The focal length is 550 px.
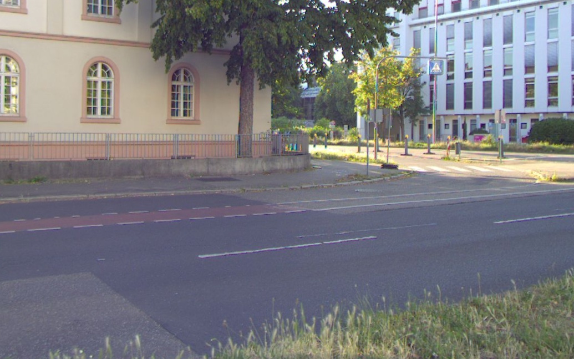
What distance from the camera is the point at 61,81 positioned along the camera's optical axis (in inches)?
756

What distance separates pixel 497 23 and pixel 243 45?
57812 millimetres

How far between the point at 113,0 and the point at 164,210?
10786 millimetres

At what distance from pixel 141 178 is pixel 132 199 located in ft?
11.7

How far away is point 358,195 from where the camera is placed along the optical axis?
13973mm

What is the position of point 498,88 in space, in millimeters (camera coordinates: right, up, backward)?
(24622, 10405, -67307)

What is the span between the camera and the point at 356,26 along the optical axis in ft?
63.2

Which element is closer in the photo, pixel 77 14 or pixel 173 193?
pixel 173 193

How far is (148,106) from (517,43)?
55.5 m

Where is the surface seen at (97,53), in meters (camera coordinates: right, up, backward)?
(-7.24, 4.60, -19.93)

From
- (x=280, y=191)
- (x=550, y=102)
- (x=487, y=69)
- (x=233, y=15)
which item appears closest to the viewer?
(x=280, y=191)

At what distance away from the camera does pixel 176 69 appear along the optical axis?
22355 millimetres

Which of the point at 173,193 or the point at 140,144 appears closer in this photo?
the point at 173,193

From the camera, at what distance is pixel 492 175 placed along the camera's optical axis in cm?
2209

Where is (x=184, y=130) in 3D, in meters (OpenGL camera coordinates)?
(-4.28, 1.96, -22.47)

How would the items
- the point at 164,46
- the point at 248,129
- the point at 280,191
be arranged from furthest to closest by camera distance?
1. the point at 248,129
2. the point at 164,46
3. the point at 280,191

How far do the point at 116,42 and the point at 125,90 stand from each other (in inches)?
72.4

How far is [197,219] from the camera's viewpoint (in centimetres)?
945

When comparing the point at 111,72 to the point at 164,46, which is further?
the point at 111,72

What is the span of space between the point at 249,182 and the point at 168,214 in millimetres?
6443

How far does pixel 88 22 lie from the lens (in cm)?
1971

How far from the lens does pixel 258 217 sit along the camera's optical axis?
9575 millimetres

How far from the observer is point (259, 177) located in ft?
57.6
